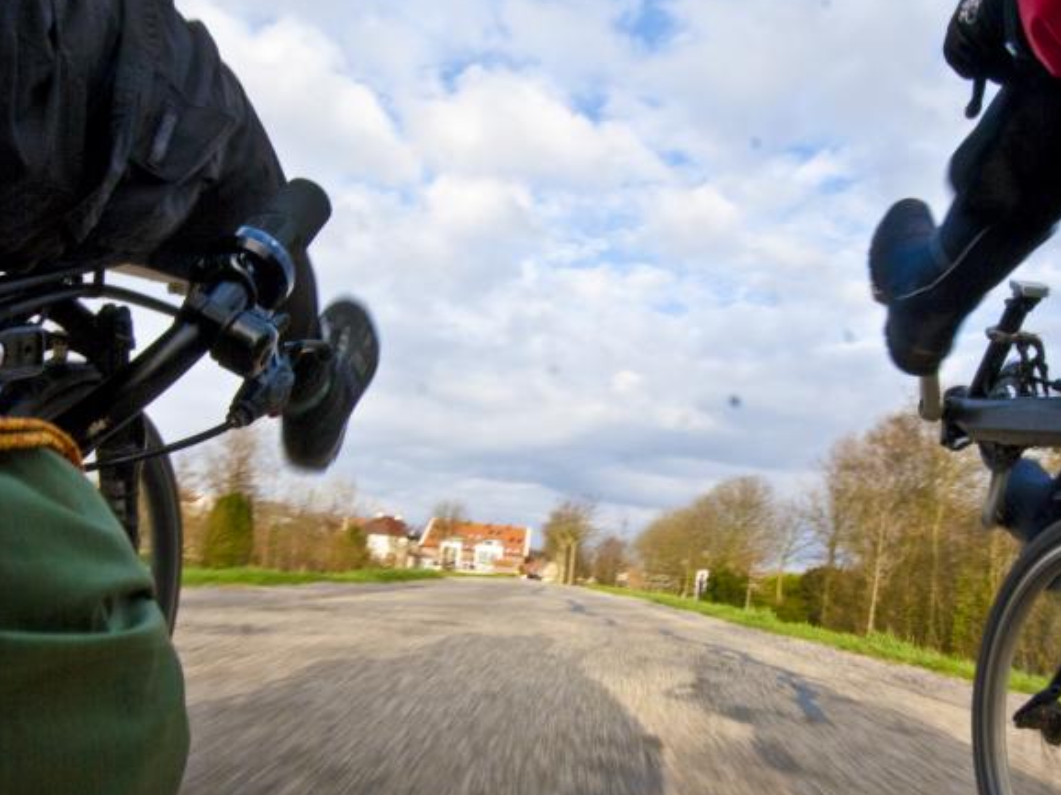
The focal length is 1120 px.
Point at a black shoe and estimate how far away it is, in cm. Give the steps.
Position in the image: (913, 287)
Edges: (900, 199), (926, 375)
Size in pixels = sqrt((926 - 900)^2 + (375 - 199)^2) = 178 px
Physical size ≈ 25.9 cm
Depth = focal length * physical size / size in pixels = 1120 * 25.9 / 178 = 163.0 cm
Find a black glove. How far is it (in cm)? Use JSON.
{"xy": [990, 21], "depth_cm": 126.4}
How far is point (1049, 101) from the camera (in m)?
1.300
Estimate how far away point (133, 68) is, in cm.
96.0
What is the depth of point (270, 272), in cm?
114.0
